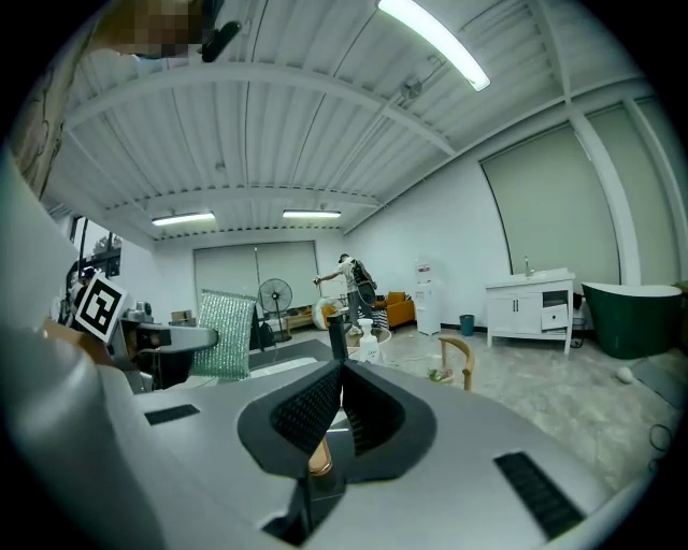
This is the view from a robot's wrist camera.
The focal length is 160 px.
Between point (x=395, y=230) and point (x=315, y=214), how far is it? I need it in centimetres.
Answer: 172.5 cm
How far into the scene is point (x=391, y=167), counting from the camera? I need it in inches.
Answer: 93.2 in
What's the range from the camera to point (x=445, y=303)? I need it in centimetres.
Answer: 250.5 cm
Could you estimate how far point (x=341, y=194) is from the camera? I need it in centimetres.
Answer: 300.1 cm
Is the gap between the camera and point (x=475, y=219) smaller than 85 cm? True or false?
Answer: false
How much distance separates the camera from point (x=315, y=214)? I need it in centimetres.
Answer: 300.9 cm
